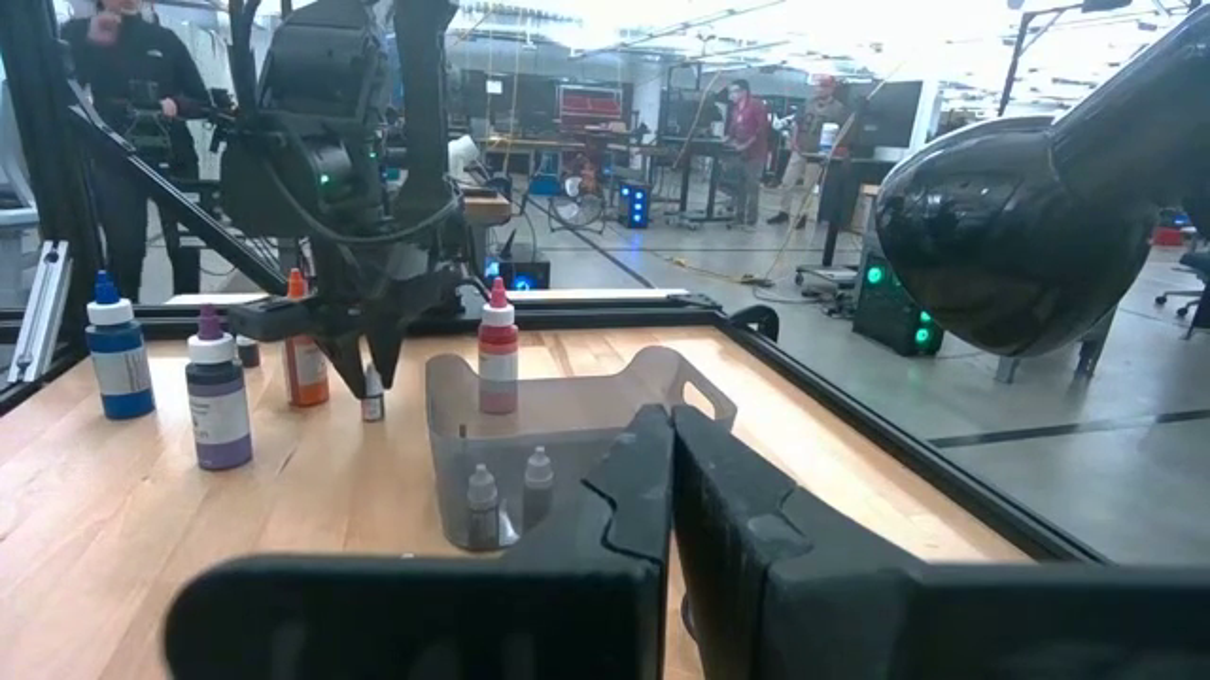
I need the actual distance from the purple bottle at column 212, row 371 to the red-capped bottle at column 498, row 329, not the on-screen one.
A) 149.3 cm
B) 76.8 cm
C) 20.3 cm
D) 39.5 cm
C
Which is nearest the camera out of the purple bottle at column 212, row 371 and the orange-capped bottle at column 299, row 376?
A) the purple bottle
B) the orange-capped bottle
A
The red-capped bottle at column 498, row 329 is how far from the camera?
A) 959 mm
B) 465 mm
B
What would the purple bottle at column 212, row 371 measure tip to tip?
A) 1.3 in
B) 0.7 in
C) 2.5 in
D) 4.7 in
D
